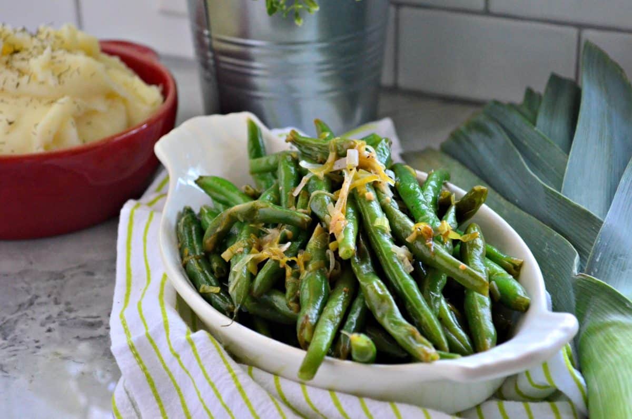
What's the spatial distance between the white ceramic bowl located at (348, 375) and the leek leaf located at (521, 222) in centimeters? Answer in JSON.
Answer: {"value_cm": 18.2}
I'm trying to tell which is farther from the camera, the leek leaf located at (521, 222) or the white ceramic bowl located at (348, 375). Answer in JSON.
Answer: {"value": "leek leaf"}
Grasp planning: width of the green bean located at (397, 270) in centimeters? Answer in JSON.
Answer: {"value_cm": 0.9}
